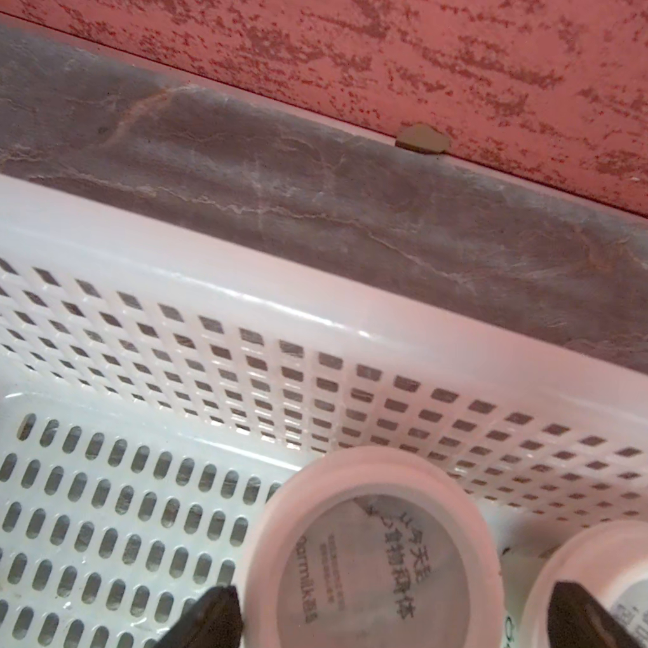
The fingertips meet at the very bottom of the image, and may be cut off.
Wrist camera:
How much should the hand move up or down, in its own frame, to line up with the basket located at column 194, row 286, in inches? 2.4 up
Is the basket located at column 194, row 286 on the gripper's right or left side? left
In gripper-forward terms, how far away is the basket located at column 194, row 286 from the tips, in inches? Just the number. 1.3
